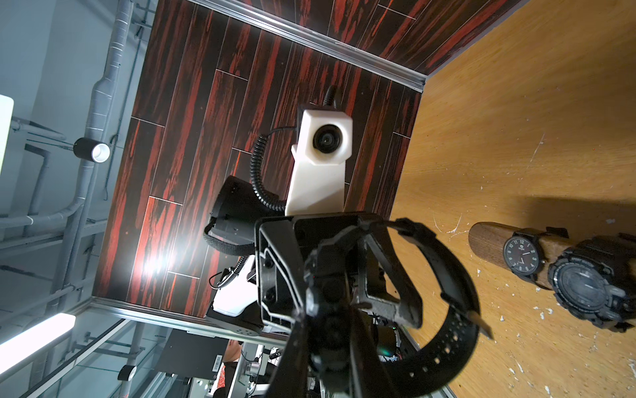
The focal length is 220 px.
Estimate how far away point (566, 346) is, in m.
0.26
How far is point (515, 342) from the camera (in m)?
0.31
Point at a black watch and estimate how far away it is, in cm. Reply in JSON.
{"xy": [524, 259], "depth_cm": 24.4}
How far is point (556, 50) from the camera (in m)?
0.36
